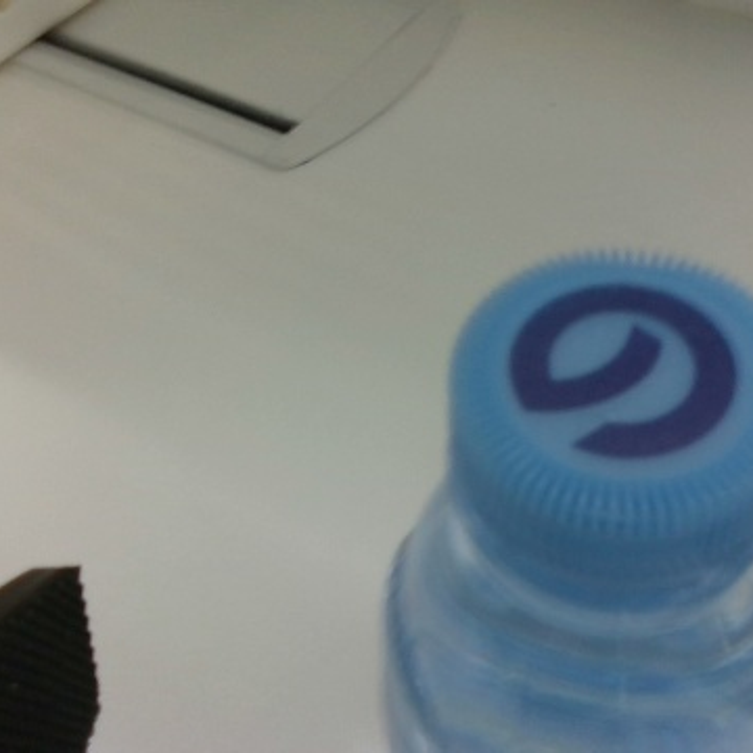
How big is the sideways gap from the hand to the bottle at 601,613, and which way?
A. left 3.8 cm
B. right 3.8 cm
B

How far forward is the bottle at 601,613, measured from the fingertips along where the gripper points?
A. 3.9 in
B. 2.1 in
A

